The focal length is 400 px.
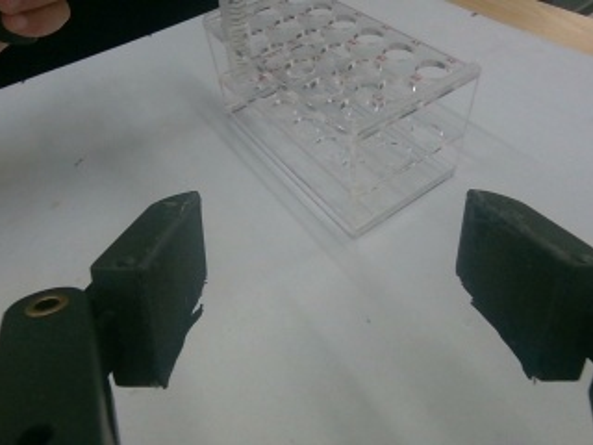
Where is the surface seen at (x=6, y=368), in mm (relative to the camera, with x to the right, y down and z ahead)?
(-40, 20, 55)

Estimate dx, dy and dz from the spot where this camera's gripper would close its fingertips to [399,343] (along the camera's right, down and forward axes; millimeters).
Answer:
(37, 49, 72)

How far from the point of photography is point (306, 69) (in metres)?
0.212

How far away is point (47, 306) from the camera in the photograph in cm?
6.9

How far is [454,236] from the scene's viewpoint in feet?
0.719

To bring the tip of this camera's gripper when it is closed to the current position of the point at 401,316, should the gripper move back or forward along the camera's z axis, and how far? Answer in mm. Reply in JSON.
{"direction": "forward", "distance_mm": 81}

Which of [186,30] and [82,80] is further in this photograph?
[186,30]

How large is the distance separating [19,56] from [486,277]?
477 mm

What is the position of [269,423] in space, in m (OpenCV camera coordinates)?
(-0.011, 0.085, 0.169)

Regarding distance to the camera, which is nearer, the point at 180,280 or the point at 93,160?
the point at 180,280

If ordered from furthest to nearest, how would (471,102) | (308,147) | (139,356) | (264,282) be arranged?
(471,102)
(308,147)
(264,282)
(139,356)

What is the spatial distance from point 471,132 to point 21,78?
0.426 meters

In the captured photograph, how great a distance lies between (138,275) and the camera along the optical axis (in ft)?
0.226

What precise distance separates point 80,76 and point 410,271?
33.9 cm

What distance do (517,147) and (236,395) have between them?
0.738ft

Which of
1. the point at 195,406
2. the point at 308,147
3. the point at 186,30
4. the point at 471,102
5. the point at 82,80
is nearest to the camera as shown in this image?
the point at 195,406

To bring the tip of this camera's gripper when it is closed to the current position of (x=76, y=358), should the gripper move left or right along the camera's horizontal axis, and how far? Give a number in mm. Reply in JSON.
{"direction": "left", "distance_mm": 42}

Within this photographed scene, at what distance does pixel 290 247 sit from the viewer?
226 millimetres

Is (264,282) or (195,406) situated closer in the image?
(195,406)

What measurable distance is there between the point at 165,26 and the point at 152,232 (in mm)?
469

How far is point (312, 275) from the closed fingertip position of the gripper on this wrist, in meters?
0.103

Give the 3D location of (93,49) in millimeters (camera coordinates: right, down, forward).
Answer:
(-218, -186, 434)

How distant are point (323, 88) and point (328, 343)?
0.408ft

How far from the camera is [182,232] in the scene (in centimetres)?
8.7

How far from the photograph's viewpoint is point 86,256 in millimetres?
236

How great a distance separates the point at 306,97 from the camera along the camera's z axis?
0.647 feet

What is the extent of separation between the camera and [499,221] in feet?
0.279
